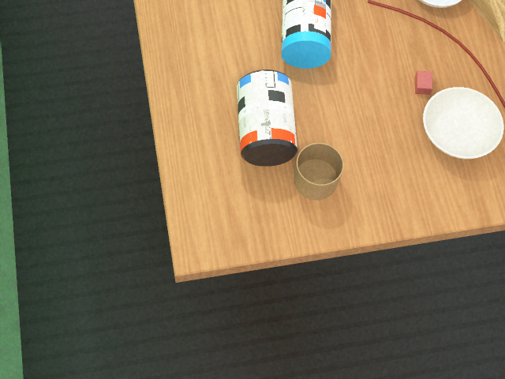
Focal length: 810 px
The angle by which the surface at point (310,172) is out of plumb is 90°.
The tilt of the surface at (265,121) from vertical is 82°.
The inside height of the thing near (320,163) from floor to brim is 4.4 cm.
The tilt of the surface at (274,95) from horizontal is 14°.
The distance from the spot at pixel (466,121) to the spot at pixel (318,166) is 22.3 cm.
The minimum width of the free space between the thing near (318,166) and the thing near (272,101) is 0.6 cm.
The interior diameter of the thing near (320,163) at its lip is 5.8 cm.
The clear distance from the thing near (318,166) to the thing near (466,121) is 12.9 cm.
